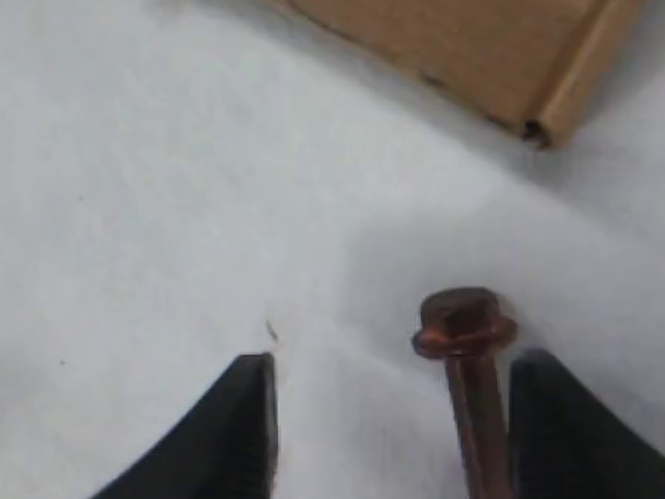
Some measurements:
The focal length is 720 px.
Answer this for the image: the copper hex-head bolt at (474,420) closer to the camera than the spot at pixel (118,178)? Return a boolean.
True
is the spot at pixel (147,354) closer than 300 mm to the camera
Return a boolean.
True
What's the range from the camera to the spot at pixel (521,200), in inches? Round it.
It's 6 in away.
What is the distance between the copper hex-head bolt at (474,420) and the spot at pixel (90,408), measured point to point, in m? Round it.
Just about 0.09 m.
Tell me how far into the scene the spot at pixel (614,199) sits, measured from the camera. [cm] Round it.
Close to 14 cm.
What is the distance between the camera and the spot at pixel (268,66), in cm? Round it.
The camera is 15 cm from the spot at pixel (268,66).
